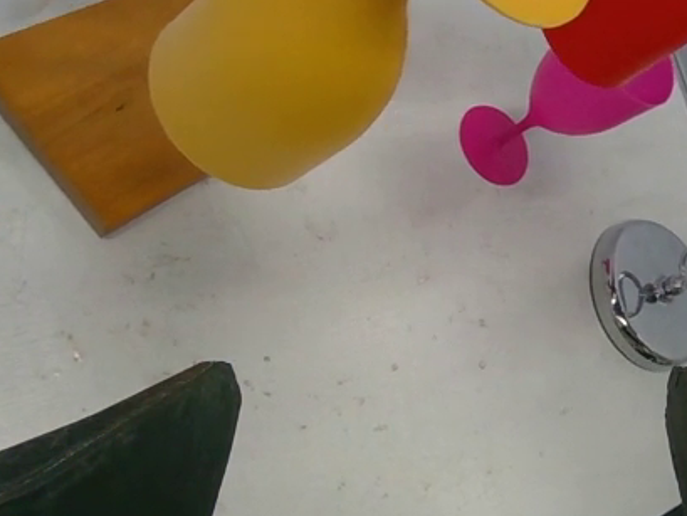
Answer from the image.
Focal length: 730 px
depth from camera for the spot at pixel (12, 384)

Approx. 41.9 centimetres

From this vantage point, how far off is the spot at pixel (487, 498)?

Approx. 52.3 centimetres

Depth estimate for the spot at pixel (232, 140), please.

Approx. 29.1 centimetres

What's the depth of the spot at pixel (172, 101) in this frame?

Approx. 29.9 centimetres

